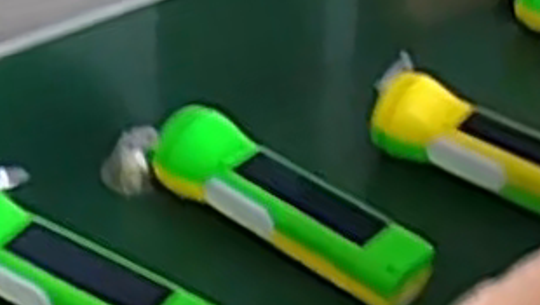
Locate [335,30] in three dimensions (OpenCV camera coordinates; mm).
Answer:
(58, -108, 1113)

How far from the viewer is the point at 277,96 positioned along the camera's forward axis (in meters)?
1.138

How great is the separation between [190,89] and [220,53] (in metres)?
0.043

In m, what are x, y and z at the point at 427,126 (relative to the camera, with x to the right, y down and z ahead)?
(0.093, -0.016, 0.750)

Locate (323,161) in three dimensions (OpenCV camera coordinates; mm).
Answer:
(49, 8, 1156)

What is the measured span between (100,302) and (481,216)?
0.268 meters

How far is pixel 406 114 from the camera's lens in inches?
29.72

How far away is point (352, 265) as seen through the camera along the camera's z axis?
0.657 meters

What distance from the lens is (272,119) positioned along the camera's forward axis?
3.754ft

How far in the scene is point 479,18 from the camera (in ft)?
3.197

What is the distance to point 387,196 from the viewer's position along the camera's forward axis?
0.799m

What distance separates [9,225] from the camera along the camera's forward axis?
25.42 inches

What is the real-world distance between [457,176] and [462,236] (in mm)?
43

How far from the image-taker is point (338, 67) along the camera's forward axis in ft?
3.695

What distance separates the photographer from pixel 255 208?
0.684m

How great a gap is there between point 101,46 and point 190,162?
1.316 ft

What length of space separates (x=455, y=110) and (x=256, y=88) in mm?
407
